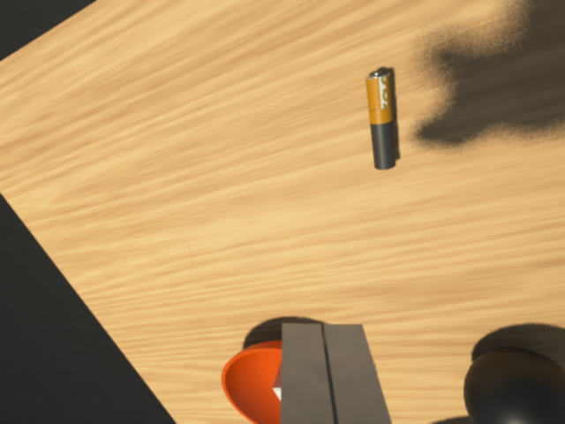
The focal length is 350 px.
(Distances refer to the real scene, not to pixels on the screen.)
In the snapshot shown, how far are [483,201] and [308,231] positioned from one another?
9.5 centimetres

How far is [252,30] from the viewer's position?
6.56 inches

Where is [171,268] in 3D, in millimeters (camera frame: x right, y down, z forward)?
(-82, 41, 260)

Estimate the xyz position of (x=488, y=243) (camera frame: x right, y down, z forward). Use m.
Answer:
(0.111, 0.017, 0.189)

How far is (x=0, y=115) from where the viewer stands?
0.230 m

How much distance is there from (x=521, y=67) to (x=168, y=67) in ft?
0.545

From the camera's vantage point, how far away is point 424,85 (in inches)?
6.29

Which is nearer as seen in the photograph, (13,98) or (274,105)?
(274,105)

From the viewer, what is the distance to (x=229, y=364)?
0.253m

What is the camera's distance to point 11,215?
133.1 cm

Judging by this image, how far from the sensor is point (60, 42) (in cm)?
19.4

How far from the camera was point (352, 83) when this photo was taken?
167mm

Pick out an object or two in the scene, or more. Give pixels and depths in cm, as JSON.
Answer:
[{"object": "ball", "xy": [515, 388], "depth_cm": 18.1}, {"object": "battery", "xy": [380, 120], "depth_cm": 16.2}]

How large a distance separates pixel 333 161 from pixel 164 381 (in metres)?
0.280

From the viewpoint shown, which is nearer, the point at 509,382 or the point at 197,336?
the point at 509,382

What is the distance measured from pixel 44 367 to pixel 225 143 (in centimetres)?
224.3

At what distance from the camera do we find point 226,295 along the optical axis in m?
0.259

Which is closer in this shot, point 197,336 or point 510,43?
point 510,43
